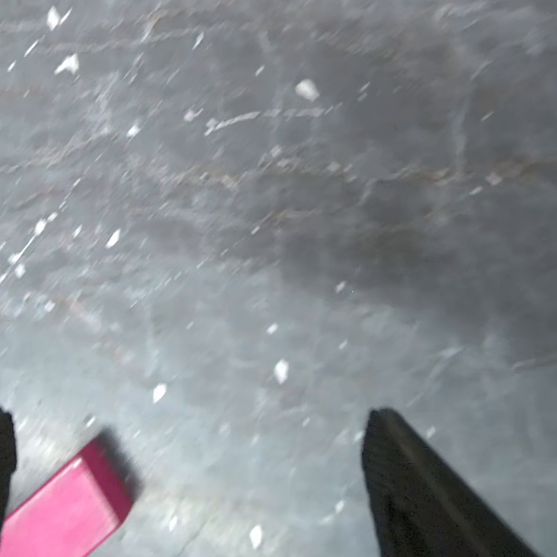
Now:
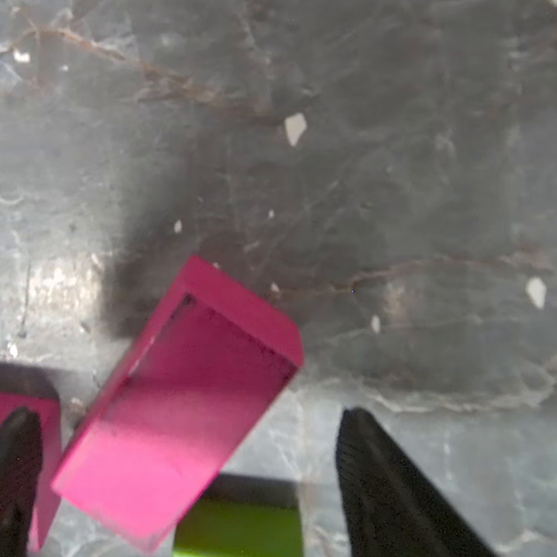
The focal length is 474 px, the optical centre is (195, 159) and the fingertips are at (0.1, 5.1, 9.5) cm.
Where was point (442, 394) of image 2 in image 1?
out of view
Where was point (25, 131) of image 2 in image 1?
[37, 341]
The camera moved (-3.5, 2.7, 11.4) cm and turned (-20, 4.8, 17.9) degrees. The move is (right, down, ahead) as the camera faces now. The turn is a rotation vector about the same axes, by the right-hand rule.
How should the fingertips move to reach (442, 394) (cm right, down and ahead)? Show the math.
Same point in image 1: out of view, so can't triangulate
Depth by eye ≈ 10.5 cm
Right of the camera ≈ 5.5 cm
Down from the camera ≈ 4.9 cm
From the fingertips = (right, down, depth) - fingertips = (5.5, 4.9, 10.5) - (0.1, 5.1, 9.5) = (5.4, -0.2, 1.0) cm
Would closing now pinch that exact spot? no
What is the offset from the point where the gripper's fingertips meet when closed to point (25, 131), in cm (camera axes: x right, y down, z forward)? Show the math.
Same point in image 1: (37, 341)
Lens distortion: small, but non-square pixels can throw off triangulation
Depth by eye ≈ 10.5 cm
Right of the camera = (x - centre x) × depth / focal length = (25 - 195) × 10.5 / 474 = -3.8 cm
Down from the camera = (y - centre y) × depth / focal length = (131 - 159) × 10.5 / 474 = -0.6 cm
From the fingertips = (right, down, depth) - fingertips = (-3.8, -0.6, 10.5) - (0.1, 5.1, 9.5) = (-3.9, -5.7, 1.0) cm
Would closing now pinch that exact spot? no
